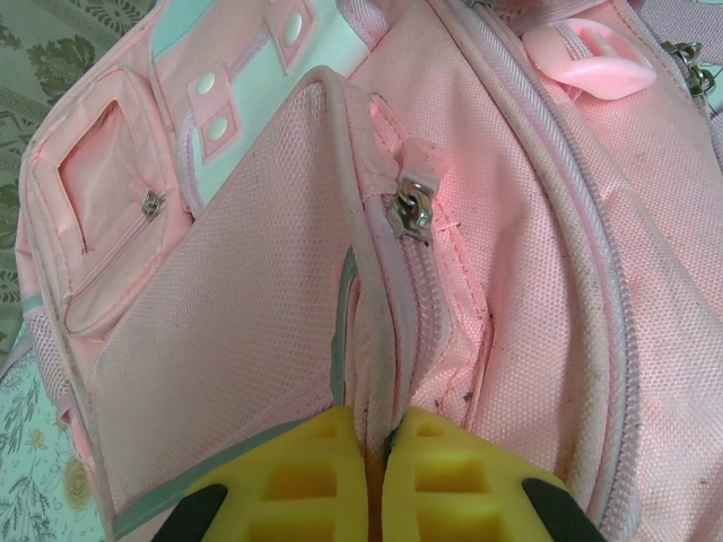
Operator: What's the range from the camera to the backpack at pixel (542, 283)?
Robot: around 3.9 inches
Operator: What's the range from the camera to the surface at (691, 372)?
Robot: around 3.7 inches
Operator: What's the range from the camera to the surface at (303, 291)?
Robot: around 5.2 inches
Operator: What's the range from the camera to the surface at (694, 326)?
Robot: around 3.8 inches
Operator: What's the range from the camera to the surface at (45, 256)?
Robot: around 11.1 inches
